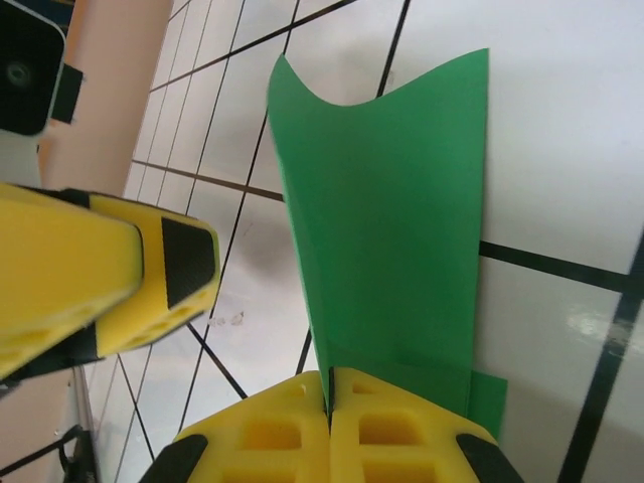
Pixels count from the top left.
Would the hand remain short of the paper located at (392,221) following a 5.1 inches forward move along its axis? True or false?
False.
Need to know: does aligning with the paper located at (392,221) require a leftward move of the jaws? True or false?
False.
